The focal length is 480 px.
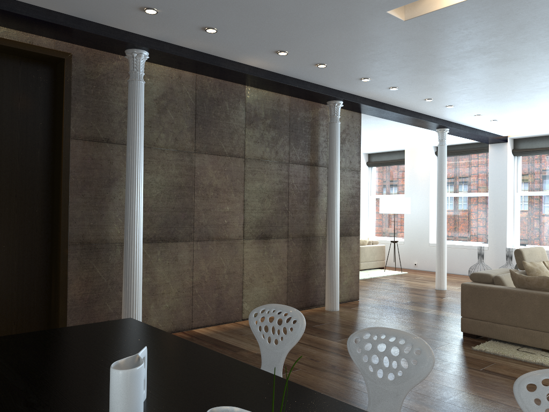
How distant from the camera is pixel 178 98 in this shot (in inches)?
207

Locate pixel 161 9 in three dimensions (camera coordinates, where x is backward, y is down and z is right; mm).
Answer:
(-3917, -1619, -934)

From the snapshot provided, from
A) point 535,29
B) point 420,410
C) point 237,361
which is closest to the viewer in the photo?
point 237,361

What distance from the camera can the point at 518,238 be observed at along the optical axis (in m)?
10.1

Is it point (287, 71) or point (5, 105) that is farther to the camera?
point (287, 71)

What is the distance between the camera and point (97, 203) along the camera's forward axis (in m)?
4.66

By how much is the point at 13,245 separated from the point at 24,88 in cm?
147

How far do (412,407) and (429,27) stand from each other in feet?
10.3

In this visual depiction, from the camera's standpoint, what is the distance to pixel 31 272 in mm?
4472

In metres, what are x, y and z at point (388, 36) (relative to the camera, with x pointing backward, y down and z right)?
(-4.43, -1.58, 1.07)

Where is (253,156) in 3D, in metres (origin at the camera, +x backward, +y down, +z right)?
(-5.97, -0.62, -0.26)

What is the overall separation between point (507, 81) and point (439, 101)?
1149 mm

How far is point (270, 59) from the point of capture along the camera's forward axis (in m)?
5.15

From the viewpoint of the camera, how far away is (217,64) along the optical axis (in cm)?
508

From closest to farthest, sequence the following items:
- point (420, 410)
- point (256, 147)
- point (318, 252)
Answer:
point (420, 410) < point (256, 147) < point (318, 252)

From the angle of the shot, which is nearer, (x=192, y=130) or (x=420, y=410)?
(x=420, y=410)

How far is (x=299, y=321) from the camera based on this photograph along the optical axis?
241cm

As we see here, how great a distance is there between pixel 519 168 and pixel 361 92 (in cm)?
553

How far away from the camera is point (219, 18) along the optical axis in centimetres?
409

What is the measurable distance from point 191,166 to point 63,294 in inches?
73.9

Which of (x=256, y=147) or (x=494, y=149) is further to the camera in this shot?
(x=494, y=149)

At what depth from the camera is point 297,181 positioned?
6.48m

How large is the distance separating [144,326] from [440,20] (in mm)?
3422
